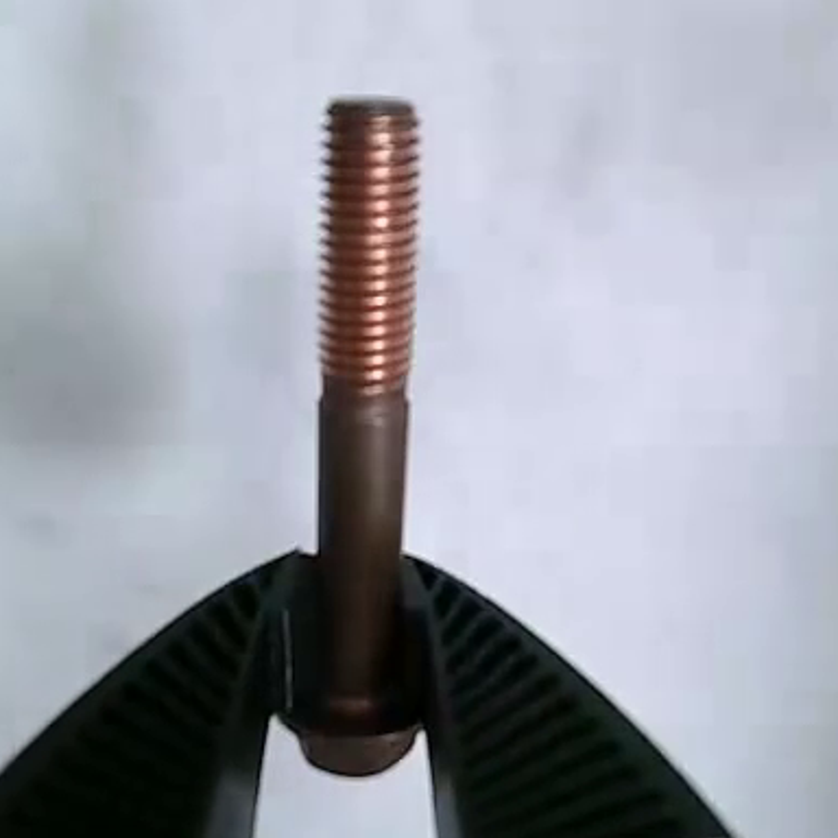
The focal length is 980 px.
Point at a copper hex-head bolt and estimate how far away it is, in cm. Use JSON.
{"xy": [372, 134], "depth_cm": 10.1}
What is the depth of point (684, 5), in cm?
13.6
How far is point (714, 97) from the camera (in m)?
0.143
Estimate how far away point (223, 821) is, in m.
0.092
